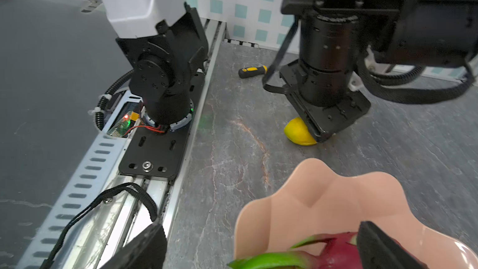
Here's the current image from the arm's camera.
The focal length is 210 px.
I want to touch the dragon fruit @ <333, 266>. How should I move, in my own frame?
6.2 cm to the right, then 9.7 cm down, then 4.3 cm forward
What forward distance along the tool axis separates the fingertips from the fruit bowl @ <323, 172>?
13.1 cm
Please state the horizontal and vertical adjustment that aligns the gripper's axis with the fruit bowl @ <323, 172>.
7.6 cm to the right, then 7.8 cm down
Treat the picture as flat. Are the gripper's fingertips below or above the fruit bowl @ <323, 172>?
below
